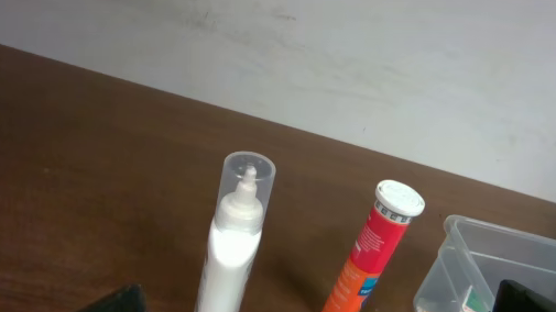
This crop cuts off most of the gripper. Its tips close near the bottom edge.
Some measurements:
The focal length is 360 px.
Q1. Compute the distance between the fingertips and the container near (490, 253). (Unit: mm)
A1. 281 millimetres.

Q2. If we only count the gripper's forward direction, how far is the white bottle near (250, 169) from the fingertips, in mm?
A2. 111 millimetres.

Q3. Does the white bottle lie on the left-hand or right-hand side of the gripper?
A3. Left.

